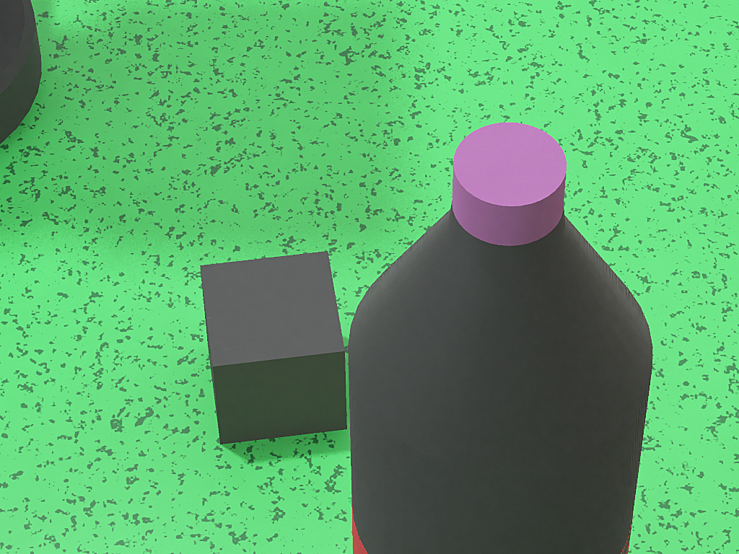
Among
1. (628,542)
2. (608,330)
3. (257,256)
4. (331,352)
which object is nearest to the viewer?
(608,330)

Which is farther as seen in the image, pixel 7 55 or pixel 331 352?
pixel 7 55

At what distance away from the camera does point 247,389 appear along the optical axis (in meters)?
0.946

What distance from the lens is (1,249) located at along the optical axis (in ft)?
3.401

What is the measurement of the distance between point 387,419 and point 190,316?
1.102 feet

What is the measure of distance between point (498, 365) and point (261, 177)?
0.409m

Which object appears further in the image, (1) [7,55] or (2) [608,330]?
(1) [7,55]

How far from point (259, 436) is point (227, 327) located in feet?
0.171

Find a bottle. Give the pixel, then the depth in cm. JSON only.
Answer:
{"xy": [498, 374], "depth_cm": 66.7}

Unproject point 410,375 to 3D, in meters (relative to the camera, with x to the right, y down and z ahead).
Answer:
(0.012, 0.027, 0.679)

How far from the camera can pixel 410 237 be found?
103.9 cm

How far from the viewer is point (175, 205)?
105.1cm

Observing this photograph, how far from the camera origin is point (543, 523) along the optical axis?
701 mm

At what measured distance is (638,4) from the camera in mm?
1128

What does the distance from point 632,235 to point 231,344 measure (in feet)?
0.648

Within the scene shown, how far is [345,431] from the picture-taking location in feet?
3.198

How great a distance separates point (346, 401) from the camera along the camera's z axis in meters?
0.961

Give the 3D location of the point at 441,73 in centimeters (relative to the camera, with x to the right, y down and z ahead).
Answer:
(3.2, -9.1, 110.1)
